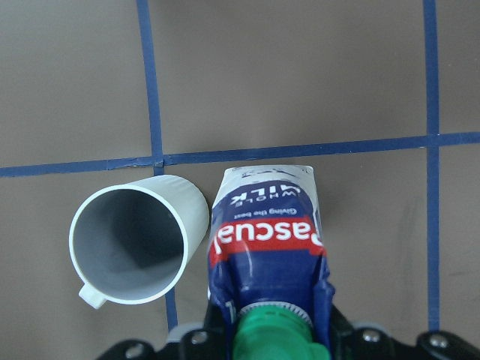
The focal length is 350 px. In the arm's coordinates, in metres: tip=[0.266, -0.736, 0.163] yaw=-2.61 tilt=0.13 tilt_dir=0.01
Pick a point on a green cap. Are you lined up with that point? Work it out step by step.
Green cap: pixel (272, 337)
Going straight down, the gripper lands at: (267, 305)
Error right in the image ≈ 0.004 m
Error up in the image ≈ 0.006 m, after correcting for the viewing angle (in raw pixels, the point is below the landing spot)
Image right, in the arm's axes = (cos(yaw), sin(yaw)) = (cos(-2.61), sin(-2.61)) = (-0.862, -0.507)
Image up, in the arm's axes = (-sin(yaw), cos(yaw)) = (0.507, -0.862)
Move = error right × image right + error up × image up = 0.004 × (-0.862, -0.507) + 0.006 × (0.507, -0.862) = (0.000, -0.007) m
New position = tip + move = (0.266, -0.736) + (0.000, -0.007) = (0.266, -0.743) m
Length of the move = √(0.000² + (-0.007)²) = 0.007 m
Lined up (within 0.02 m)? 0.007 < 0.02, so yes
